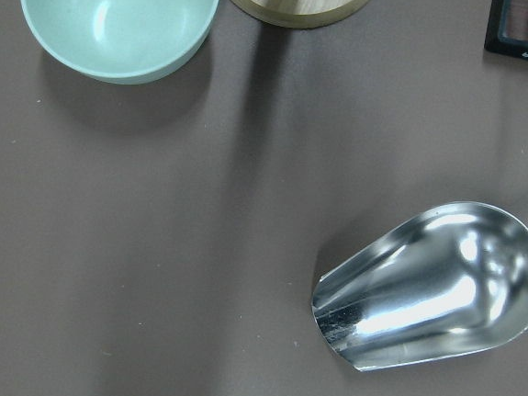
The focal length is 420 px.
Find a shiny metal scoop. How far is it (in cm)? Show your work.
Position in the image: (437, 289)
Endpoints: (411, 220), (436, 359)
Apparent span = √((436 − 411)² + (359 − 220)²) = 141 px
Actual span ≈ 9.8 cm
Distance from the camera = focal length × actual span / apparent span = 420 × 9.8 / 141 = 29.2 cm
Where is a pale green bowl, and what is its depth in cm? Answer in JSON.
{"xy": [122, 37], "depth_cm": 33.6}
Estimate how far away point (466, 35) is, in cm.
33.6
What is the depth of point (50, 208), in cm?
32.6
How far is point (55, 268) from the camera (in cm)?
32.2
